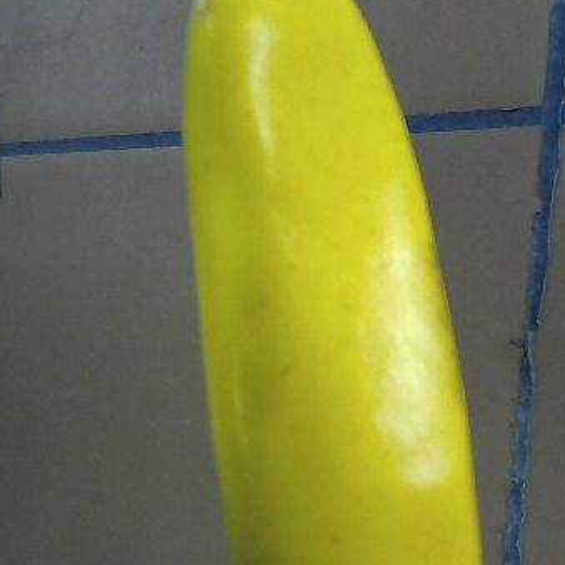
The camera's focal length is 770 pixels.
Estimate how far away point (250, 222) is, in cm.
11.5
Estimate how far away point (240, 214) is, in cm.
11.6
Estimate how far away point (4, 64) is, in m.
0.576
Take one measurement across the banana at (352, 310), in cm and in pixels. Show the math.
Actual size ≈ 3.8 cm
Endpoints: (201, 328), (445, 299)
Size in the image = √((445 - 201)² + (328 - 299)²) = 246 px
